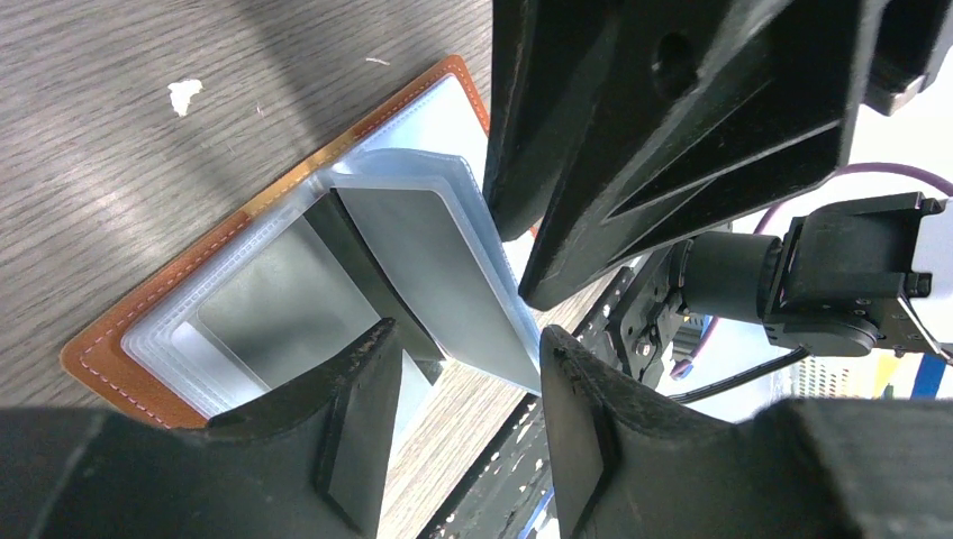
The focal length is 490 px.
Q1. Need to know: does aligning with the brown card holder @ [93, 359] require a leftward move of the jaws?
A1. yep

